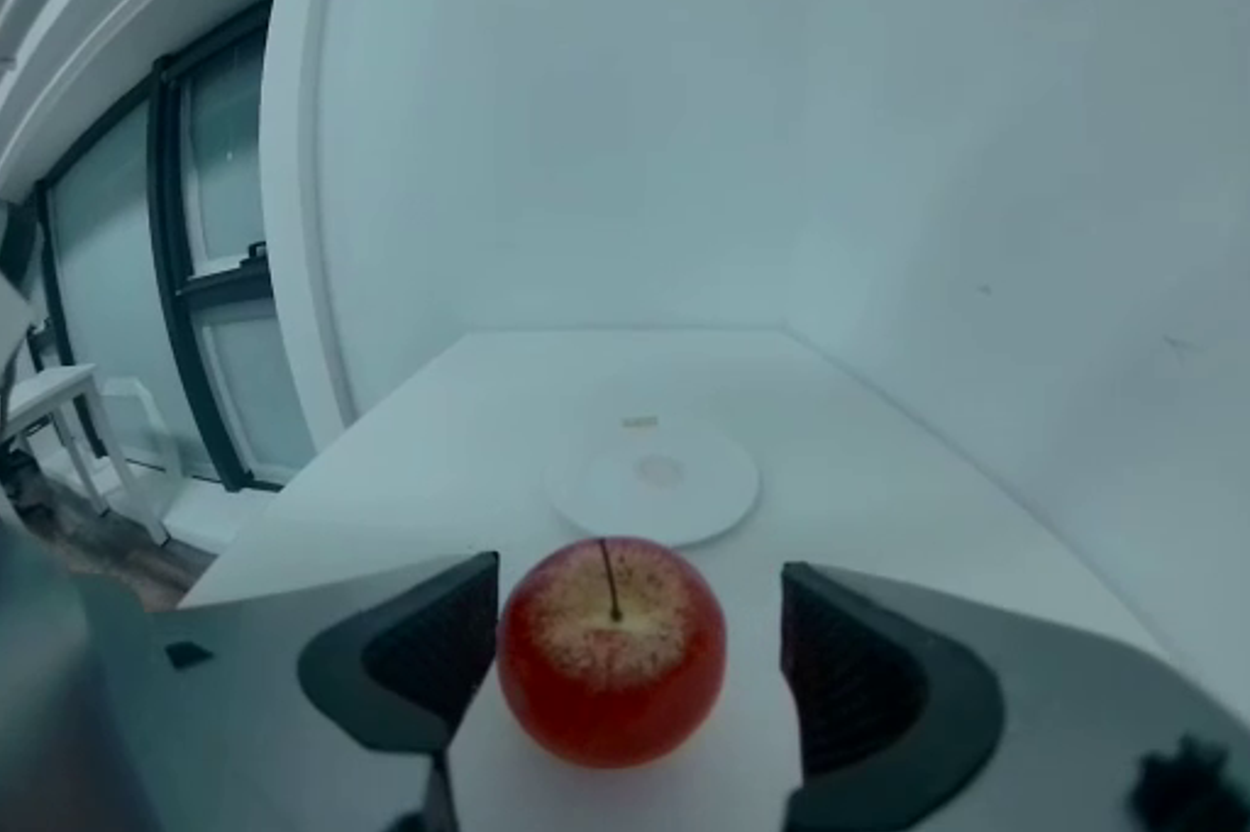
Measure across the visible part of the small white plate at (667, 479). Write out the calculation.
Physical size ≈ 16.2 cm
Opposite edges: (548, 473), (757, 487)
Size in pixels = √((757 − 548)² + (487 − 473)²) = 209 px
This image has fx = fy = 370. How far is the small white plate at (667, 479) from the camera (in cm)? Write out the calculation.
Depth = focal length × physical size ÷ size in pixels = 370 × 16.2 ÷ 209 = 28.7 cm
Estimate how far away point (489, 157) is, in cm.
54.9
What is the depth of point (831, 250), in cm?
50.9
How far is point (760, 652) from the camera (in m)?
0.15
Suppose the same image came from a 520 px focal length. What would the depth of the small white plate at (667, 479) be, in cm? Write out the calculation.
Depth = focal length × physical size ÷ size in pixels = 520 × 16.2 ÷ 209 = 40.3 cm
